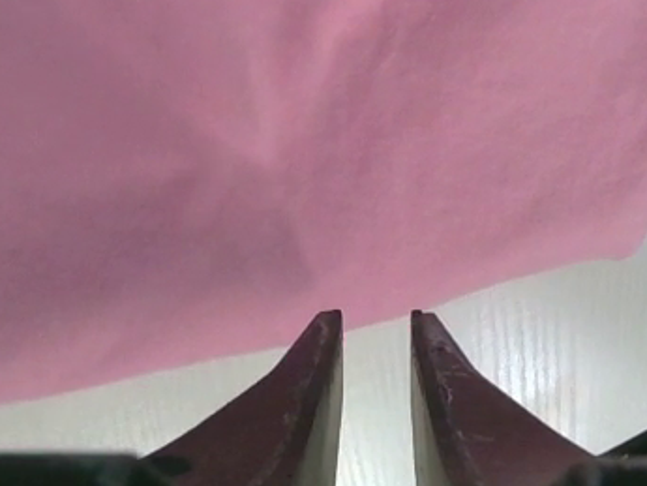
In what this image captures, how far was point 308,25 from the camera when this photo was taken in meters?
0.159

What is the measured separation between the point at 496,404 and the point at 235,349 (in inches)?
3.70

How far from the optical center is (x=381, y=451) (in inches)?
9.99

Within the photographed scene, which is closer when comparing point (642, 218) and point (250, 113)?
point (250, 113)

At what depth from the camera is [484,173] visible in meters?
0.187

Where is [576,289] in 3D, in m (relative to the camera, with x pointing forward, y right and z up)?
(0.266, 0.095, -0.017)

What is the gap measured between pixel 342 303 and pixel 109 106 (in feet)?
0.235

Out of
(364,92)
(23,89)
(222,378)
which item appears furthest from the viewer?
(222,378)

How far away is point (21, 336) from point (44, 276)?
0.014 metres

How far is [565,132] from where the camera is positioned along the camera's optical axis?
194mm

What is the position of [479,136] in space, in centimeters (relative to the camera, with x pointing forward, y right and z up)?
(18.3, 4.0, 2.8)

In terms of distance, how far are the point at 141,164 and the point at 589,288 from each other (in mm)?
182

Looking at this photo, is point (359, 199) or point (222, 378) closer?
point (359, 199)

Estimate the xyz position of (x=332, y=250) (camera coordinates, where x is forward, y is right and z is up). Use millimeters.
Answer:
(177, 2, -1)

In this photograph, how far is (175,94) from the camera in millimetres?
153

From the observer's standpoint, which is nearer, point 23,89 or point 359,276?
point 23,89

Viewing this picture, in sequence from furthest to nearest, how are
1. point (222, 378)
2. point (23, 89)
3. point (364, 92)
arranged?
point (222, 378)
point (364, 92)
point (23, 89)

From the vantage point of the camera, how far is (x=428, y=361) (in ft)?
0.365

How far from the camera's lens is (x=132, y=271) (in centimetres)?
16.1

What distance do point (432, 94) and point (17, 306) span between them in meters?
0.104

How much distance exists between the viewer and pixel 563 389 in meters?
0.285

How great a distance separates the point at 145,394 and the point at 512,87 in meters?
0.130

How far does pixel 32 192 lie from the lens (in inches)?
5.90
